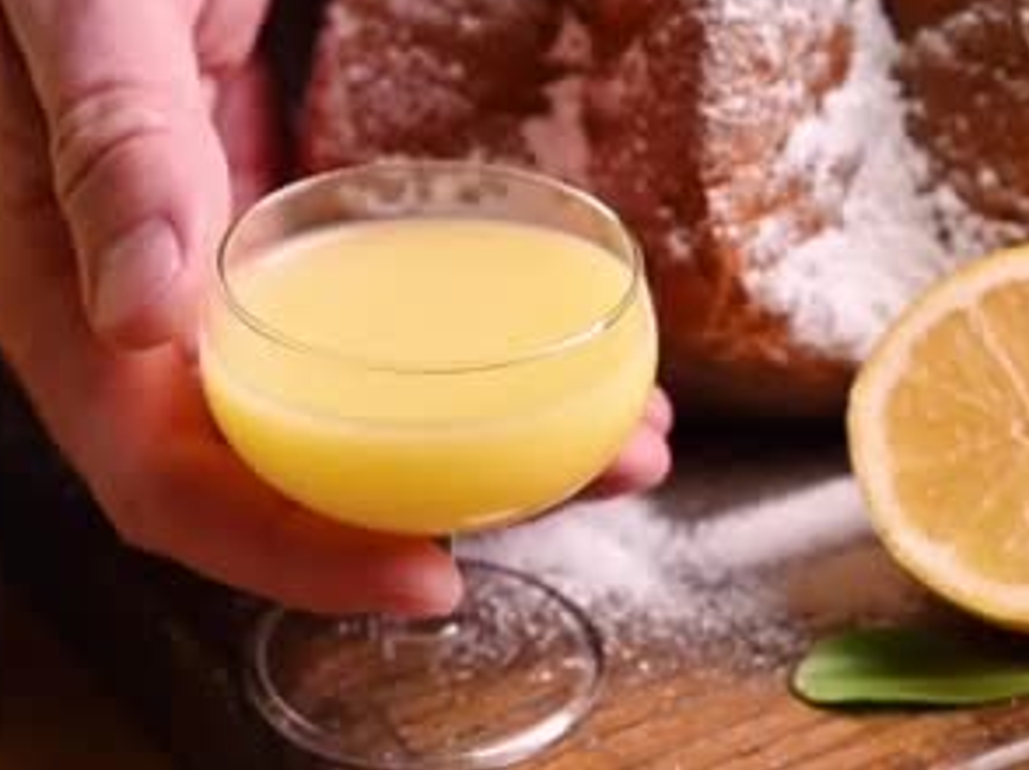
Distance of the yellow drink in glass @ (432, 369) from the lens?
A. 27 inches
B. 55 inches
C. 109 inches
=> A. 27 inches
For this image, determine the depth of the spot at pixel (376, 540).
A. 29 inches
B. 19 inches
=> A. 29 inches
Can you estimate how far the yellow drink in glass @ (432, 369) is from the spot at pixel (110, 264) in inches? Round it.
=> 2 inches.
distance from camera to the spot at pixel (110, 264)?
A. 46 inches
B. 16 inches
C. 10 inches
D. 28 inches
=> D. 28 inches
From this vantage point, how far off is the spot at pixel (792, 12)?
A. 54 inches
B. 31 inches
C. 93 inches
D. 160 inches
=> B. 31 inches
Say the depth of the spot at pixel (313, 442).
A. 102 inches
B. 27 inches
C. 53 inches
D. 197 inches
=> B. 27 inches
